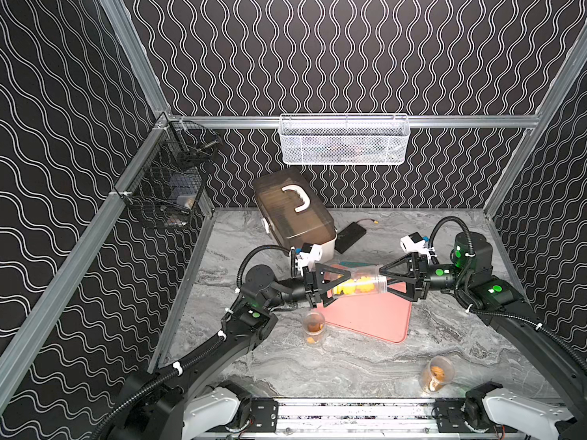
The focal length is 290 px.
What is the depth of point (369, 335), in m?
0.893
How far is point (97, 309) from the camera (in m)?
0.687
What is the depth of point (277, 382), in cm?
81.7
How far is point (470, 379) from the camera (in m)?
0.821
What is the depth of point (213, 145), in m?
0.923
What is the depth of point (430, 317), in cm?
93.6
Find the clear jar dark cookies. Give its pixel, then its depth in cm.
(313, 322), 92.6 cm
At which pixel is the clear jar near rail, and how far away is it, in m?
(438, 372), 0.773 m
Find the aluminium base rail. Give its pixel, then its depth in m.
(443, 416), 0.753 m
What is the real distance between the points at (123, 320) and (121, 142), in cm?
46.4
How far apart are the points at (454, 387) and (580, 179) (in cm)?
66.2
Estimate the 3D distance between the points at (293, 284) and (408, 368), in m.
0.454
